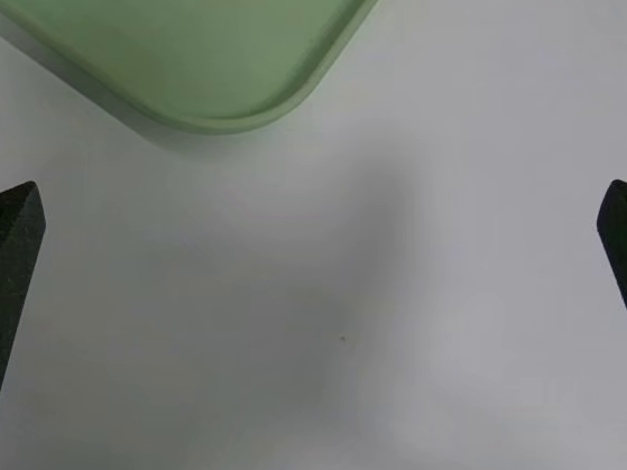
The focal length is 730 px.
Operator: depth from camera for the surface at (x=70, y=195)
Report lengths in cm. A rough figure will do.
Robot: The surface at (x=70, y=195) sits about 19 cm away.
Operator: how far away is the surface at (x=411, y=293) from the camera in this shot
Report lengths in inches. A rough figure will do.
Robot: Estimated at 8 in.
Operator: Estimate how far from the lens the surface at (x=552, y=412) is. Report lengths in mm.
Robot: Approximately 216 mm.
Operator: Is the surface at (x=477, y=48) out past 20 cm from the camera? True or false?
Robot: True.
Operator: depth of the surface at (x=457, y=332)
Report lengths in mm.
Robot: Around 214 mm.
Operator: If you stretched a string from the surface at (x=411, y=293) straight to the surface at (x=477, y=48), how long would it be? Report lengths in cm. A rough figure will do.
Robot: Just about 8 cm.
